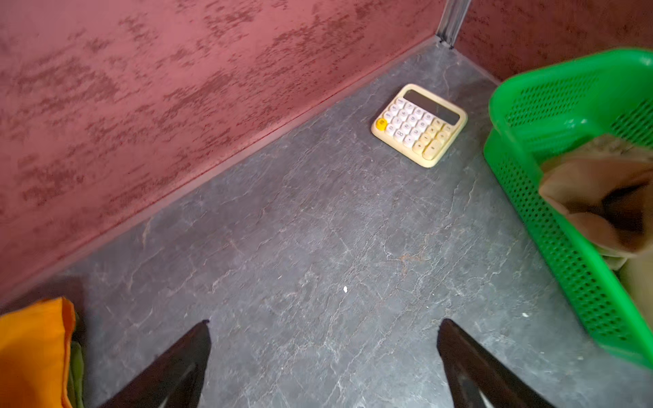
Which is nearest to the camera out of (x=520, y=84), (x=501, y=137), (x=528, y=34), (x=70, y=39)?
(x=70, y=39)

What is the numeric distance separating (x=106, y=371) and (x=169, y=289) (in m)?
0.118

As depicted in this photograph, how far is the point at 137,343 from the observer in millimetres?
325

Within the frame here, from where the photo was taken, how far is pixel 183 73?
0.298m

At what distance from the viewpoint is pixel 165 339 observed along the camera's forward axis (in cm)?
32.4

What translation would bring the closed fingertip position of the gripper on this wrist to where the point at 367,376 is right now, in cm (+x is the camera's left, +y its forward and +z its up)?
(-5.6, 19.3, -15.2)

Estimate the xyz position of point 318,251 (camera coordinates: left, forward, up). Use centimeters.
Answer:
(0.8, 35.2, -7.0)

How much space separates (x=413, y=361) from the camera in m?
0.288

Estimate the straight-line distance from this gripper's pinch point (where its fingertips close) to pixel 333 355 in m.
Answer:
0.245

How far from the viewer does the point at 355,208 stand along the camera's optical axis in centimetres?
37.3

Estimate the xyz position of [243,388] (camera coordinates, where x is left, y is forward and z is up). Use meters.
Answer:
(0.103, 0.293, -0.223)

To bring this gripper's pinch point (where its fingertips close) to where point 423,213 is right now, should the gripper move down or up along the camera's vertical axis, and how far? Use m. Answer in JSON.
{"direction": "up", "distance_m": 0.036}

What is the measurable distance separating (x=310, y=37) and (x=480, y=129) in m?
0.328

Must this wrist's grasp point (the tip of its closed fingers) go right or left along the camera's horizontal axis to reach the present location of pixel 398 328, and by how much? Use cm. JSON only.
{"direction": "right", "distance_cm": 10.0}

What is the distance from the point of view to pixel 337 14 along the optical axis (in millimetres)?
362

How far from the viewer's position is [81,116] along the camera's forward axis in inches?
10.69

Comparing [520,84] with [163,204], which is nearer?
[520,84]

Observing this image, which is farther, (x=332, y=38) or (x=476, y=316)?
(x=332, y=38)

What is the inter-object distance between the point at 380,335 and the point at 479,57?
0.592 meters

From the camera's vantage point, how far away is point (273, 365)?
0.300 metres

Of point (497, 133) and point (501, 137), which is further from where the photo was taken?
point (497, 133)

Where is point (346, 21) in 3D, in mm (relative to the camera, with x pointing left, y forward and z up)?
(-37, 380, 281)

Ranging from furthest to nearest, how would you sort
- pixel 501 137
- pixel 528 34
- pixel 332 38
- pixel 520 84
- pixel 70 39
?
pixel 528 34 → pixel 332 38 → pixel 520 84 → pixel 501 137 → pixel 70 39

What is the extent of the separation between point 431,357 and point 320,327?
14.4 centimetres

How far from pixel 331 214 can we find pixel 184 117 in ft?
0.859

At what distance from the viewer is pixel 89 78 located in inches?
9.87

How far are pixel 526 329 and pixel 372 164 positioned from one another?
0.968ft
